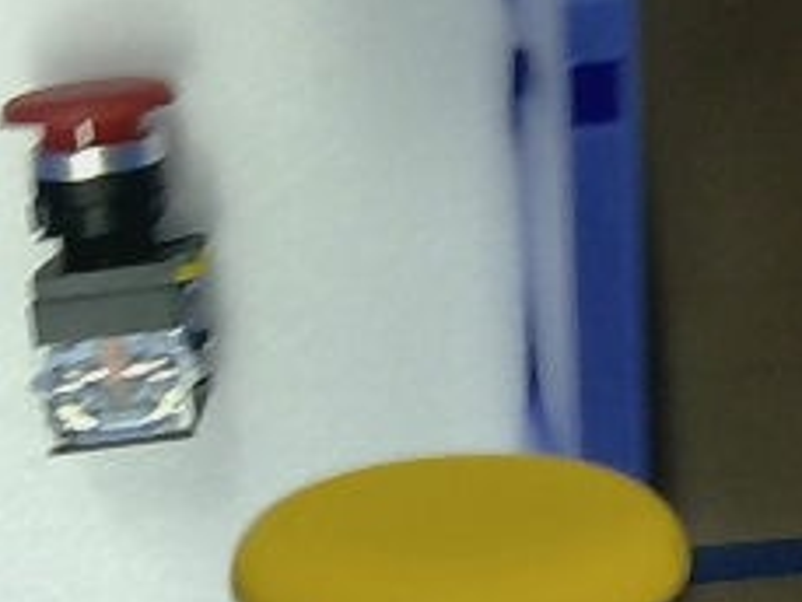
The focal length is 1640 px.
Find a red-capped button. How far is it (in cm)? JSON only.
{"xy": [82, 113], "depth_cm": 35.3}
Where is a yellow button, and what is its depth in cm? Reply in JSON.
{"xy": [453, 558], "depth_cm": 14.8}
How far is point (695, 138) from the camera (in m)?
0.40
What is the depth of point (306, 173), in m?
0.39
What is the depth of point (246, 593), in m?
0.15
